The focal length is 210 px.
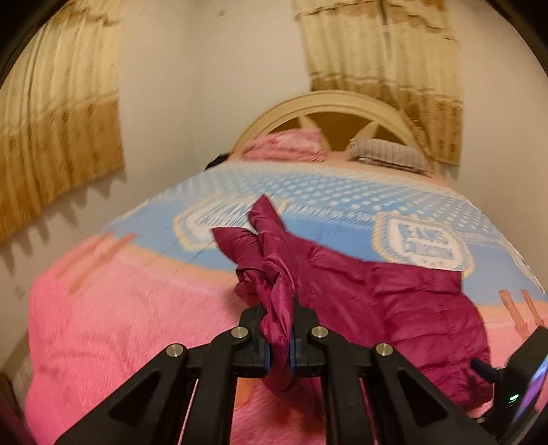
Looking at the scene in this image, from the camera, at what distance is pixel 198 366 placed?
6.3 centimetres

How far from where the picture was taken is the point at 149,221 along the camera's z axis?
60.0 centimetres

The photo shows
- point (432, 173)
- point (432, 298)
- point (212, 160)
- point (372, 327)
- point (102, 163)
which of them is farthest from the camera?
point (212, 160)

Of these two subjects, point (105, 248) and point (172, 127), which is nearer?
point (105, 248)

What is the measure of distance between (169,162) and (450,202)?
2.129 m

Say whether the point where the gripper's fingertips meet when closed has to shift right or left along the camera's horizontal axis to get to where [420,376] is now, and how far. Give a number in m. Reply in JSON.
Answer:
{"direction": "right", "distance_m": 0.052}

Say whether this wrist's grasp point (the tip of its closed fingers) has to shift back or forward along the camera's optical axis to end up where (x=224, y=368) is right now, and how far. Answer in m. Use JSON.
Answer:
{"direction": "back", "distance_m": 0.071}

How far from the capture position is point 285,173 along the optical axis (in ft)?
3.335

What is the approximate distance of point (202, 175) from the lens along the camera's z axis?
3.519 ft

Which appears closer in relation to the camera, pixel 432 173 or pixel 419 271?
pixel 419 271

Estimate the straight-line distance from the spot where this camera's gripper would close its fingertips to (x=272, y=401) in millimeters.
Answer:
151

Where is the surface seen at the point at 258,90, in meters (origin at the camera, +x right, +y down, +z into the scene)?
(-0.153, -1.305, 1.562)

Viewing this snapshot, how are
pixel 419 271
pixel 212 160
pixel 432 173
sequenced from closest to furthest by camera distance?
pixel 419 271 < pixel 432 173 < pixel 212 160

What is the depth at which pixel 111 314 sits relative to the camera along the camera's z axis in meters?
0.274

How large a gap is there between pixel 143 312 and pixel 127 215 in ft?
1.807

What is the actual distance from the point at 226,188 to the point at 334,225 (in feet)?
1.619

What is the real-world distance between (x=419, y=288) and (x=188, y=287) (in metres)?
0.412

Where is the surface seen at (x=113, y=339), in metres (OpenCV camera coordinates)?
(-0.256, 0.163, 0.229)

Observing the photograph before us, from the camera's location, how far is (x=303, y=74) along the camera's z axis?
139.3 cm

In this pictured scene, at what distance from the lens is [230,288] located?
0.361 m

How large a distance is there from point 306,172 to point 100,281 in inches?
38.03

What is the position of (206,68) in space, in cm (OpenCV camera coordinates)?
(-69.3, -167.7, 153.7)

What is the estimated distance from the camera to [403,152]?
1.186m

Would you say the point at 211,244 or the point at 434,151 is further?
the point at 434,151

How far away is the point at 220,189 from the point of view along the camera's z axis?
833 millimetres

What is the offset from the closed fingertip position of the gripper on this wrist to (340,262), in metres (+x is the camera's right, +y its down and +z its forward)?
(0.097, 0.006, 0.172)

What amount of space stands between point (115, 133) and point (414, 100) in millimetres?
2300
